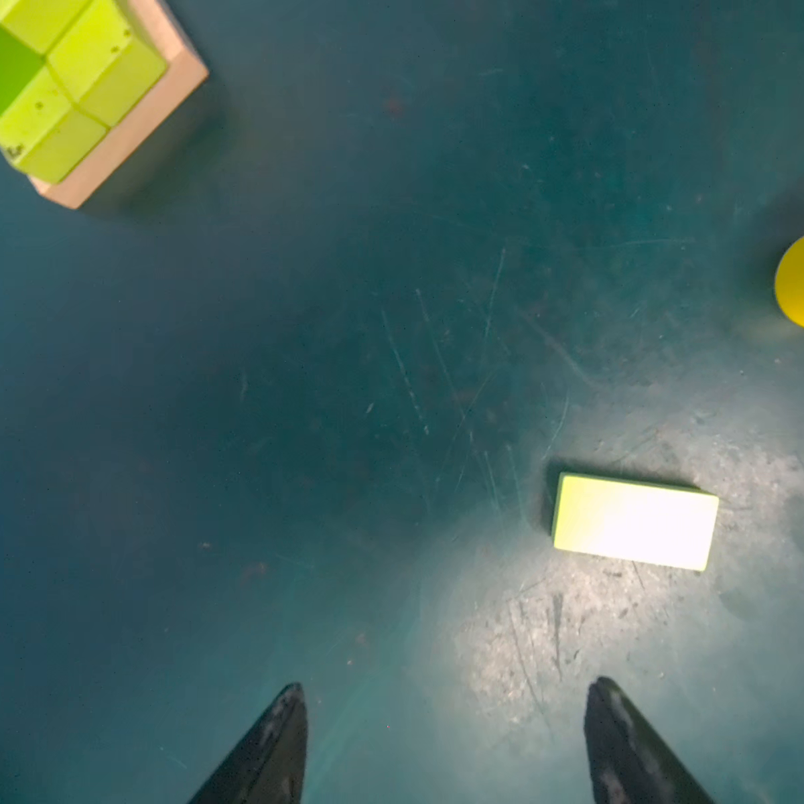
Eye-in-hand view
Does the lime bar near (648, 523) measure more than 1 cm in width?
A. Yes
B. No
A
Toward which side of the image, left or right, must the lime bar move to be horizontally centred?
A. right
B. left
B
